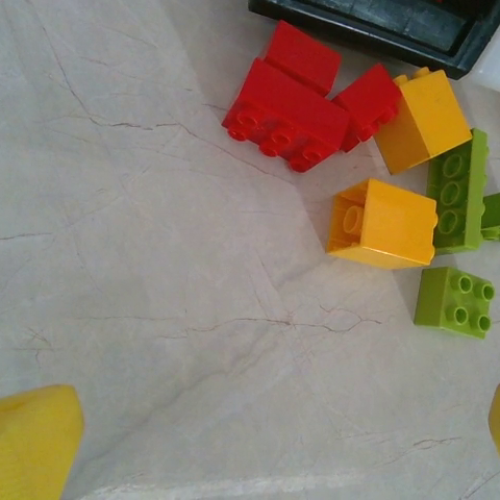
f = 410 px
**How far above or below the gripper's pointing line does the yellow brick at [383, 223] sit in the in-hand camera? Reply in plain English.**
About 0.5 cm up.

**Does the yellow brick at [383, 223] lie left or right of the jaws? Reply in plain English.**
Pretty sure it's right.

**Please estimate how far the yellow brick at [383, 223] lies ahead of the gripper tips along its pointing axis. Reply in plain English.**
About 9.9 cm along the axis.

